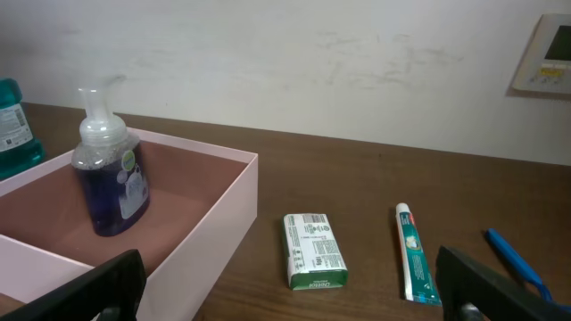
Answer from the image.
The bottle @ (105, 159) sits 27.2 cm from the gripper's fingertips.
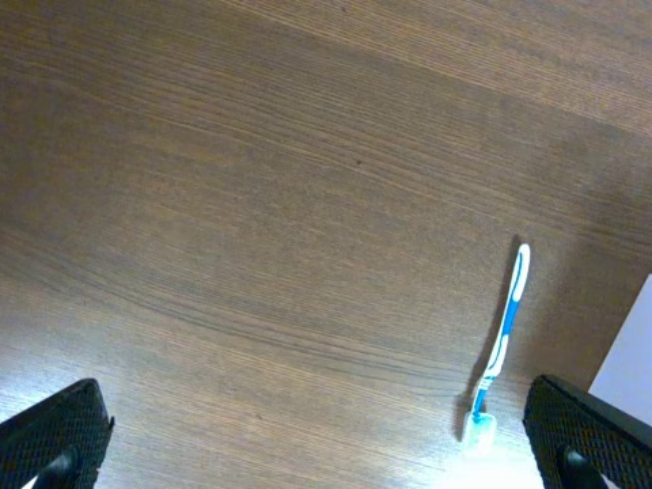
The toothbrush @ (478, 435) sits 35.0 cm from the gripper's fingertips.
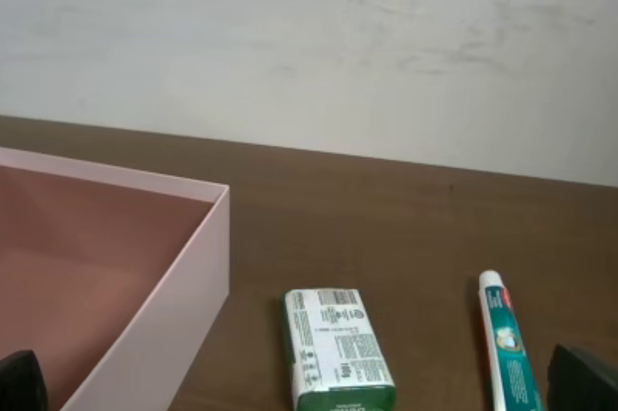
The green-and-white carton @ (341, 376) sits 20.0 cm from the gripper's fingertips.
